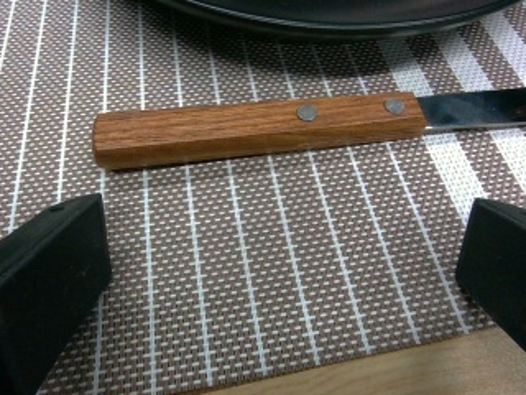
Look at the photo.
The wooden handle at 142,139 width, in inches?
Around 0.6 inches, I'd say.

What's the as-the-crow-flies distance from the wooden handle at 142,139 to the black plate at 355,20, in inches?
3.1 inches

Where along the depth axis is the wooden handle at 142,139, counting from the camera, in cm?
Its depth is about 9.8 centimetres.

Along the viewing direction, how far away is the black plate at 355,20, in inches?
The black plate at 355,20 sits about 4.5 inches away.

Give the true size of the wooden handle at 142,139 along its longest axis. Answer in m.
Estimated 0.096 metres.

